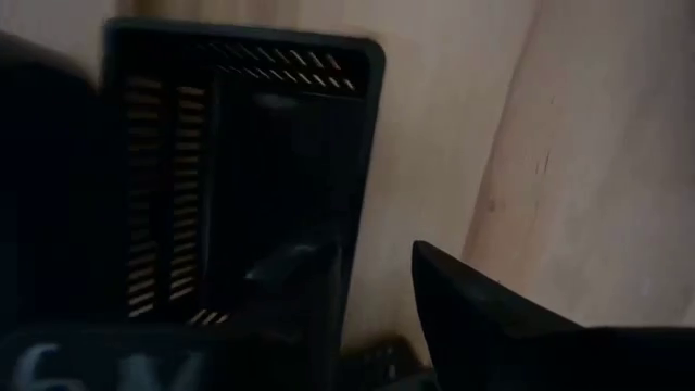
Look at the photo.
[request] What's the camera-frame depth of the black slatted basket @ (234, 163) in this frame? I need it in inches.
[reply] 7.7 in
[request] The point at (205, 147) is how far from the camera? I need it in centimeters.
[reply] 19.0 cm
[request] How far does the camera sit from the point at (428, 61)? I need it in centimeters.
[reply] 17.6 cm
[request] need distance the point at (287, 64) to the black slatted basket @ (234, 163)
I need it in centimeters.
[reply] 7.3 cm
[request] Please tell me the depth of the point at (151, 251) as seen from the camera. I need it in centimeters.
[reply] 16.8 cm
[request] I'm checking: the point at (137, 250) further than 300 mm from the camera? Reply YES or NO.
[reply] NO
